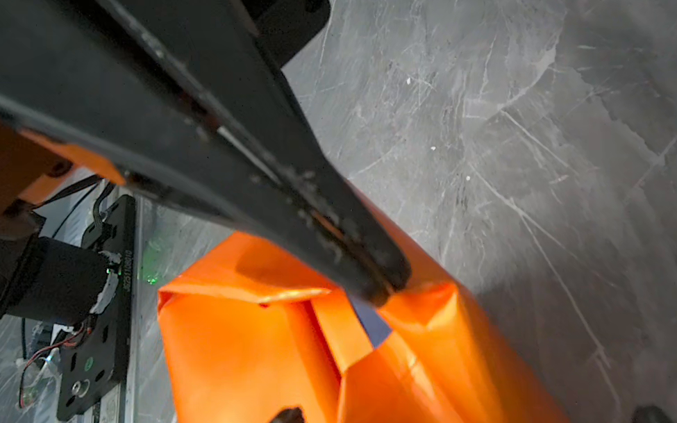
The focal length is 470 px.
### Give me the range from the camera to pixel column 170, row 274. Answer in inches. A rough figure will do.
About 19 in

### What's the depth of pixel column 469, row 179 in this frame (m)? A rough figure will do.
About 0.28 m

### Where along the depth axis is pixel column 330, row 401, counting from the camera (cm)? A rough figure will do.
About 14 cm

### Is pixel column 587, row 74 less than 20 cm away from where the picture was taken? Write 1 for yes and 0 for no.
0

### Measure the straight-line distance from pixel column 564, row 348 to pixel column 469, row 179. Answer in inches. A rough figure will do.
About 4 in

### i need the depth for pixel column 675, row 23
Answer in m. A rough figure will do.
About 0.22 m

